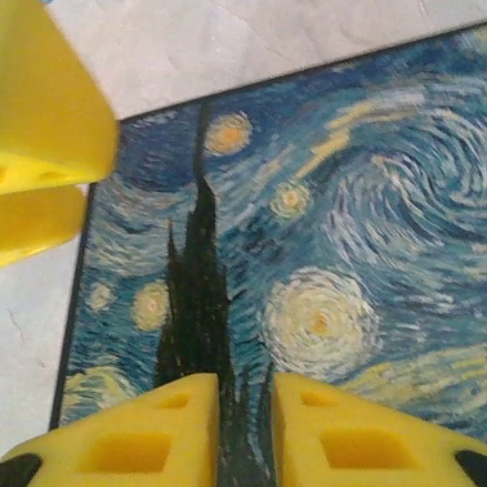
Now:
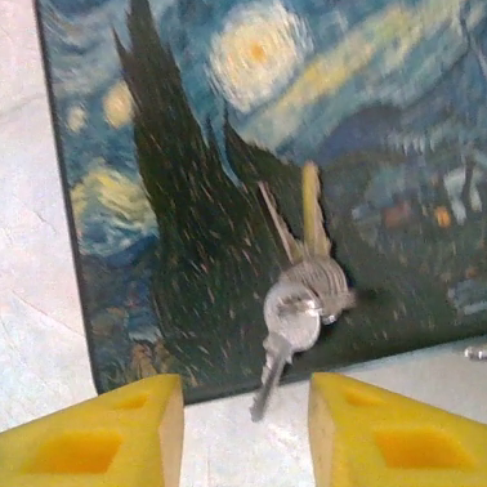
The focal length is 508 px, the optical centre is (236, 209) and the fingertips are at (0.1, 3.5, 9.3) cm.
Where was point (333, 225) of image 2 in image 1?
out of view
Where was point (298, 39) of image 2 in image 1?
[367, 333]
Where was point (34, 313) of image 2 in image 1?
out of view
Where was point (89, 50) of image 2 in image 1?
[137, 232]
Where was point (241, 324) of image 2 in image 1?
out of view
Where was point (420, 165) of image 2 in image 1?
out of view
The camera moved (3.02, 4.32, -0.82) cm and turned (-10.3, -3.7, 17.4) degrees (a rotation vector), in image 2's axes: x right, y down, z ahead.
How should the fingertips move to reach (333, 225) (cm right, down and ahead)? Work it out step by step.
Match in image 1: out of view, so can't triangulate
Depth by eye ≈ 12.9 cm
Right of the camera = (x − centre x) × depth ÷ focal length = (333 − 236) × 12.9 ÷ 508 = 2.5 cm
Down from the camera = (y − centre y) × depth ÷ focal length = (225 − 209) × 12.9 ÷ 508 = 0.4 cm
From the fingertips = (right, down, depth) − fingertips = (2.5, 0.4, 12.9) − (0.1, 3.5, 9.3) = (2.4, -3.1, 3.6) cm
Between the fingers? no
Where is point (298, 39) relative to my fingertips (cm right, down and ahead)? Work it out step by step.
Match in image 1: (367, 333)
Lens distortion: small
With the camera's turn undone = (367, 333) rotated by (10.3, 3.7, -17.4) degrees = (417, 193)
Parallax in y = 193 − 39 = 154 px
Pixels from centre = 193 − 209 = -16 px
Depth = (focal length × move down − pixels from centre × move ahead) ÷ parallax = (508 × 4.32 − (-16) × (-0.82)) ÷ 154 = (2194.56 − 13.12) ÷ 154 = 2181.44 ÷ 154 = 14.2 cm
Right of the camera = (x − centre x) × depth ÷ focal length = (298 − 236) × 14.2 ÷ 508 = 1.7 cm
Down from the camera = (y − centre y) × depth ÷ focal length = (39 − 209) × 14.2 ÷ 508 = -4.8 cm
From the fingertips = (right, down, depth) − fingertips = (1.7, -4.8, 14.2) − (0.1, 3.5, 9.3) = (1.6, -8.3, 4.9) cm
Between the fingers? no
